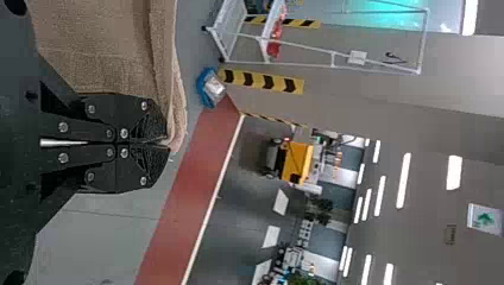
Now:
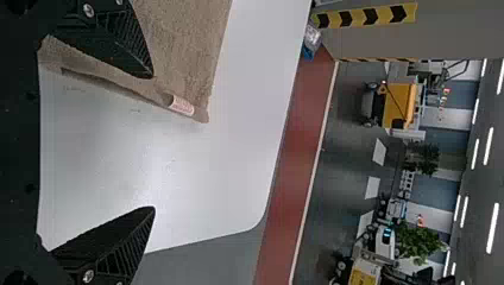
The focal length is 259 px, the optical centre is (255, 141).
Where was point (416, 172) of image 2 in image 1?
[314, 222]
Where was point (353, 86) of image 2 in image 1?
[258, 138]
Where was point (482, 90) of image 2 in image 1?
[365, 157]
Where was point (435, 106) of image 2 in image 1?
[332, 165]
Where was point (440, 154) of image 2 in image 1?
[333, 208]
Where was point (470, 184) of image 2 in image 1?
[353, 236]
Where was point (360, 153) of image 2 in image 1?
[260, 203]
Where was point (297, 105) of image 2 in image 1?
[194, 150]
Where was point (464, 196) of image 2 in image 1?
[349, 247]
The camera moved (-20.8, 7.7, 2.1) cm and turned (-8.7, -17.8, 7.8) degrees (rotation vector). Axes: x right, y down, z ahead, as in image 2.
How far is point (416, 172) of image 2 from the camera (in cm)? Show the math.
In image 1: (314, 222)
Lens distortion: small
With the camera's turn undone = (314, 222) rotated by (8.7, 17.8, -7.8) degrees = (414, 173)
Parallax in x = 414 - 416 = -2 px, too small to triangulate
Estimated depth: about 1180.7 cm
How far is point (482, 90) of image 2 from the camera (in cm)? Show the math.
In image 1: (365, 157)
Lens distortion: small
With the camera's turn undone = (365, 157) rotated by (8.7, 17.8, -7.8) degrees = (478, 92)
Parallax in x = 478 - 482 = -4 px, too small to triangulate
Estimated depth: about 1010.4 cm
